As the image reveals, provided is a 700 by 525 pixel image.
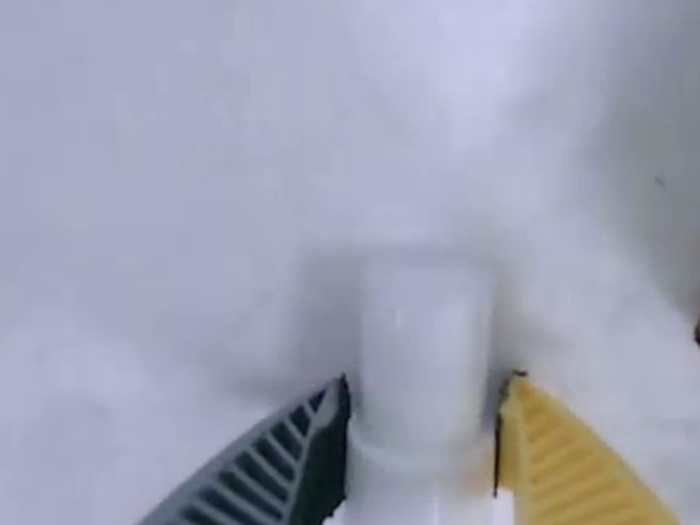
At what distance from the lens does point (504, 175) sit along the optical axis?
0.118 m

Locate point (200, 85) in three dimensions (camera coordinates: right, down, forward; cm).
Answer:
(-2.2, -2.6, 11.8)

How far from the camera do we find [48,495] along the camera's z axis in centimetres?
14.5

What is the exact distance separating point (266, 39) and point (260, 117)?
0.037ft

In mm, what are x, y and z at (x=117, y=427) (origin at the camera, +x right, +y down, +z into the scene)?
(-41, 29, 139)

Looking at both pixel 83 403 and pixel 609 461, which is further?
pixel 83 403

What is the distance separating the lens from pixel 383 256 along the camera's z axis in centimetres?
12.4

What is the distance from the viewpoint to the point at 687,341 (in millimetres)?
125

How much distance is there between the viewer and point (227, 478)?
0.104m

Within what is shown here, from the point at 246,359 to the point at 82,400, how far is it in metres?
0.030

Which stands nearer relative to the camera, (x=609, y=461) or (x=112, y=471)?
(x=609, y=461)

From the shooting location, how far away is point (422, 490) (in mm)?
115

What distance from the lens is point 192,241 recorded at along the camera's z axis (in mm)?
126

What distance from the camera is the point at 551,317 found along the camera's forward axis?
4.95 inches

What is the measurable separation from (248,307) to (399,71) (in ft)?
0.150

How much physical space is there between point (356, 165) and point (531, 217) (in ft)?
0.095

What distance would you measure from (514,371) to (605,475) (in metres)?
0.031

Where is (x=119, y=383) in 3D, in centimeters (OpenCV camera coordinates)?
(-4.0, 2.1, 13.6)

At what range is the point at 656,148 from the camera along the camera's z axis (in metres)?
0.114
